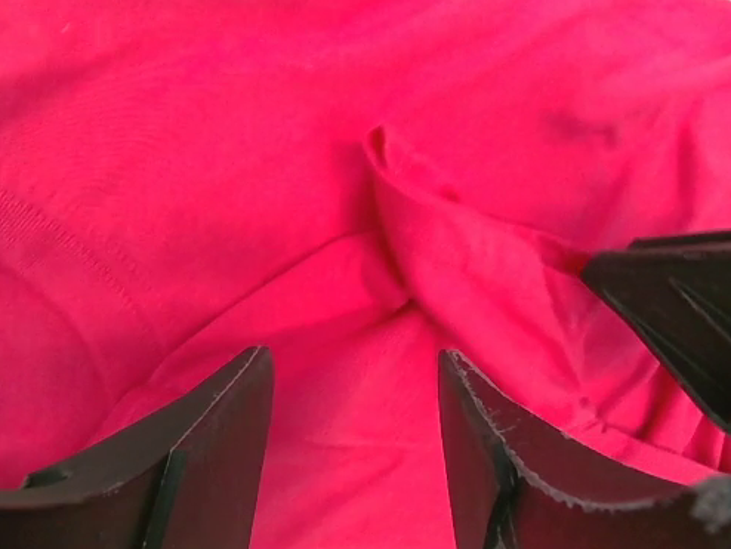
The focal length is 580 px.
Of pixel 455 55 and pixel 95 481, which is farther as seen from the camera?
pixel 455 55

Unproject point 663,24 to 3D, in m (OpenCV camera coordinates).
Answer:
(0.148, -0.125, 0.278)

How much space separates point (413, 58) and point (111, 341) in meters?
0.15

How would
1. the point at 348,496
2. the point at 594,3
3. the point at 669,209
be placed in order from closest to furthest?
the point at 348,496 → the point at 594,3 → the point at 669,209

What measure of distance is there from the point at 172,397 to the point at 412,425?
0.09 meters

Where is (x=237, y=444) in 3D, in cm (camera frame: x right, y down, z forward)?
(-2.4, 3.2, 11.0)

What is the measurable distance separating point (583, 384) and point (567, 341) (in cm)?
3.1

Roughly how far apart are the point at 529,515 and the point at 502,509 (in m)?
0.01

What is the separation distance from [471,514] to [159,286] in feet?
0.43

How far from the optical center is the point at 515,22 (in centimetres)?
23.6

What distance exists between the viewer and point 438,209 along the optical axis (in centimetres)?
19.7

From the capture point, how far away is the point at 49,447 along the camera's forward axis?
0.583 feet

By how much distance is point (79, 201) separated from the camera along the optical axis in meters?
0.18

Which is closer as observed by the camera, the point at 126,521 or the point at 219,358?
the point at 126,521

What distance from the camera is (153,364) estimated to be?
0.19m

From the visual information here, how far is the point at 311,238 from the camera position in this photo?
0.684 ft

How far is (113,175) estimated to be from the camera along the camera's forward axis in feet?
0.59

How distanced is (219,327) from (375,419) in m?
0.07

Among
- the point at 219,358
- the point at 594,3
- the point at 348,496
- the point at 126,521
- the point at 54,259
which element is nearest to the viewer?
the point at 126,521

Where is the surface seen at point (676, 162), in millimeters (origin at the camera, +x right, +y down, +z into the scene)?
(164, -59, 295)

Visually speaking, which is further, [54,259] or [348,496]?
[348,496]

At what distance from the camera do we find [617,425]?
280mm

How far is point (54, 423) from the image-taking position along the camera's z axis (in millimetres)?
178
